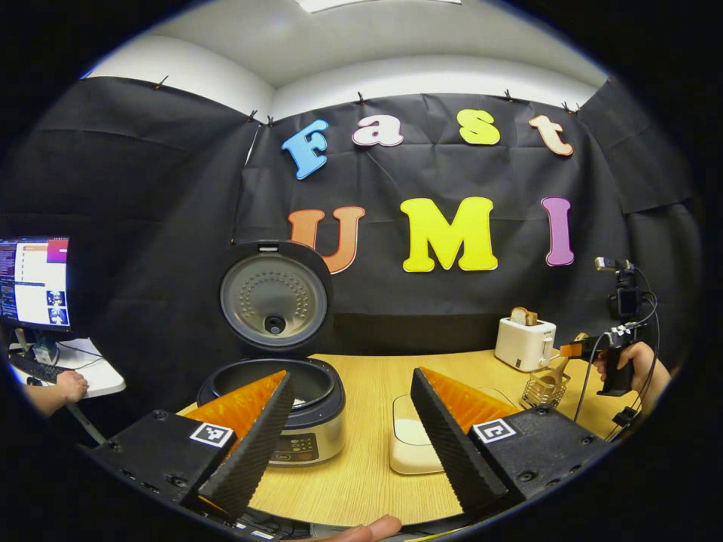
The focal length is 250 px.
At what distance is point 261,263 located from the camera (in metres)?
0.37

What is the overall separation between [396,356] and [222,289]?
0.66 meters

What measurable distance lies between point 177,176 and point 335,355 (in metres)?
1.07

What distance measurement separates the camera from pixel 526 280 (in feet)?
2.29

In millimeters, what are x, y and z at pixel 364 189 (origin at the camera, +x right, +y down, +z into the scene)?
(12, -365, 889)

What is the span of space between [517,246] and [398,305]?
0.49m

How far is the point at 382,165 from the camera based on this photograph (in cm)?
85.2

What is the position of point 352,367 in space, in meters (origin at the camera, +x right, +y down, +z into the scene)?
(-0.029, 0.356, 0.715)

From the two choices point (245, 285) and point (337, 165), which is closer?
point (245, 285)

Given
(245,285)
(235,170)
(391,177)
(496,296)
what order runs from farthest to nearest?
(235,170) → (391,177) → (496,296) → (245,285)

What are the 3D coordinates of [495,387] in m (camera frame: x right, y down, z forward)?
(0.345, 0.333, 0.468)

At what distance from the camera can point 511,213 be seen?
0.71 metres

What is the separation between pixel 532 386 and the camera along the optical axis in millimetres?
333

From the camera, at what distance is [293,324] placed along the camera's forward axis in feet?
1.36

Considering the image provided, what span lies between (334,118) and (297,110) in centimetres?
30.9

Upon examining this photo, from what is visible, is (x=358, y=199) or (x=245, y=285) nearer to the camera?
(x=245, y=285)

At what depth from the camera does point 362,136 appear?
88.1 centimetres

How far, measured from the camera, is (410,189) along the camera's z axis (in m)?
0.82

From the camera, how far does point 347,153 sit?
90.7 cm

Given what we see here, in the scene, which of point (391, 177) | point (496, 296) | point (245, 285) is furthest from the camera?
point (391, 177)

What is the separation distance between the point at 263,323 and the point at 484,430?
1.358ft

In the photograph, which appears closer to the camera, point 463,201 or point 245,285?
point 245,285

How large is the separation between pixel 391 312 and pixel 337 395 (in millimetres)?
569
